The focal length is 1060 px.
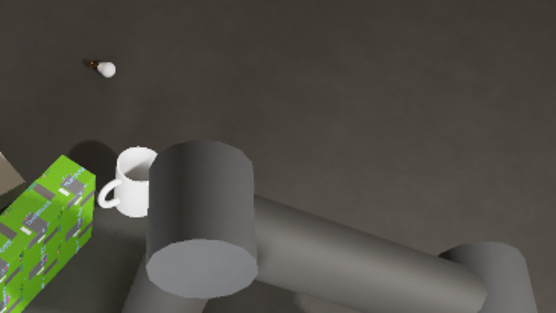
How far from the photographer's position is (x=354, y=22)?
1976mm

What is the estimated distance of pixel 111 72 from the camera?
69.79 inches

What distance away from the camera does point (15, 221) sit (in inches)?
55.02

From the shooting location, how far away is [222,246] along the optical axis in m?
0.965

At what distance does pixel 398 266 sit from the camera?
1091mm

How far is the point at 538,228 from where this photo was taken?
1753 mm

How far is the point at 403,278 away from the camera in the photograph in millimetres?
1091

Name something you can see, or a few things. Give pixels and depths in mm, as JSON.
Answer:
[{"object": "mug", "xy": [126, 190], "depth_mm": 1577}]

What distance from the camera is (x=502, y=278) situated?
1.156 meters
